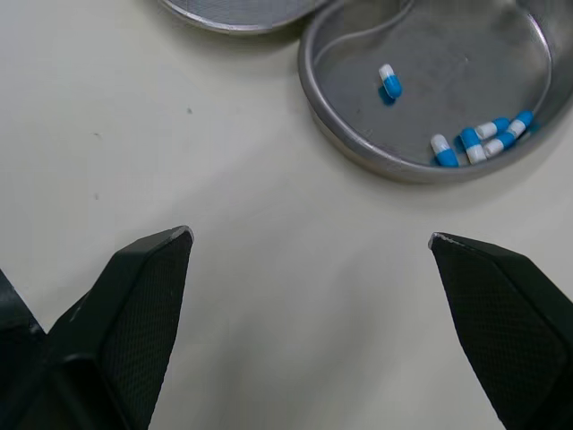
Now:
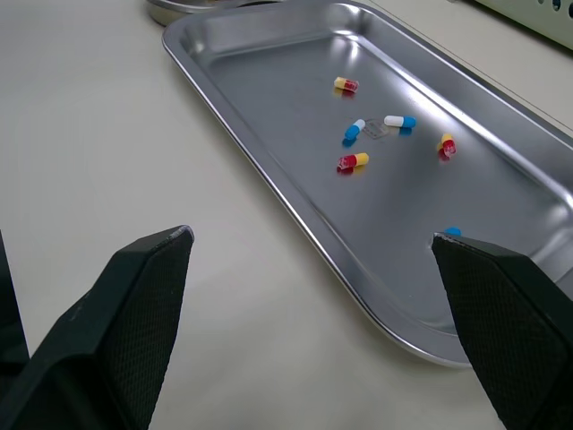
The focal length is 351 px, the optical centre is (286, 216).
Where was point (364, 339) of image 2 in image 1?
[180, 38]
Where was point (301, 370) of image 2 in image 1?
[122, 62]
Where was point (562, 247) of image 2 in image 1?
out of view
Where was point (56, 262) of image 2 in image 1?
out of view
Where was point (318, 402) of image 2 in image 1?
[136, 82]
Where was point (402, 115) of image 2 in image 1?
out of view
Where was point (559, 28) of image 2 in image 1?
out of view
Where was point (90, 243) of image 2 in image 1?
out of view
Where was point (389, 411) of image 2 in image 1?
[196, 83]
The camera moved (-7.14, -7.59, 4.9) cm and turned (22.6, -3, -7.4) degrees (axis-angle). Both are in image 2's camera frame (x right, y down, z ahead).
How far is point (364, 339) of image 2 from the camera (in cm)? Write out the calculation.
In image 1: (180, 38)
Lens distortion: small
Without the rotation = (180, 38) rotated by (-22.6, 3, 7.4) degrees = (223, 181)
Shift in y = 181 - 339 = -158 px
Pixels from centre = 181 - 216 = -35 px
Depth = (focal length * move down - pixels from centre * move ahead) / shift = (351 * (-7.59) - (-35) * 4.9) / (-158) = (-2664.09 - (-171.5)) / (-158) = -2492.59 / (-158) = 15.8 cm
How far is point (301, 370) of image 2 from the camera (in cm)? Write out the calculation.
In image 1: (122, 62)
Lens distortion: small
Without the rotation = (122, 62) rotated by (-22.6, 3, 7.4) degrees = (168, 194)
Shift in y = 194 - 370 = -176 px
Pixels from centre = 194 - 216 = -22 px
Depth = (focal length * move down - pixels from centre * move ahead) / shift = (351 * (-7.59) - (-22) * 4.9) / (-176) = (-2664.09 - (-107.8)) / (-176) = -2556.29 / (-176) = 14.5 cm
